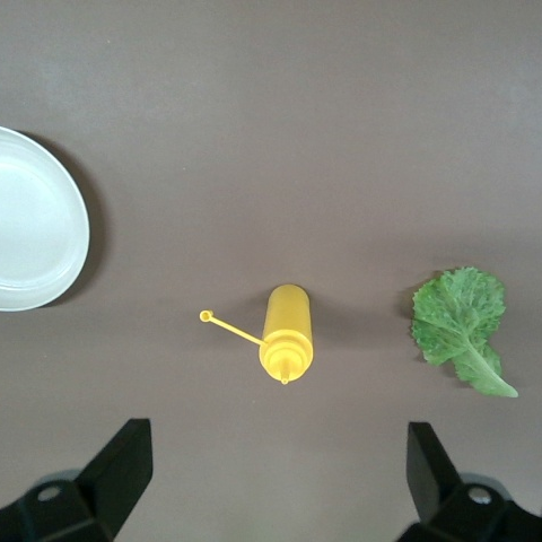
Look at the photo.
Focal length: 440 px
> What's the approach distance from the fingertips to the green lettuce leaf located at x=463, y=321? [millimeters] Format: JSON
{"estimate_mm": 333}
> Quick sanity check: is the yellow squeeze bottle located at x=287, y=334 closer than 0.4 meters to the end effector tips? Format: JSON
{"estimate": true}
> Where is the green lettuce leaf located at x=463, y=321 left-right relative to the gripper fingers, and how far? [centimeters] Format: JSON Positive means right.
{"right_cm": 18.7}
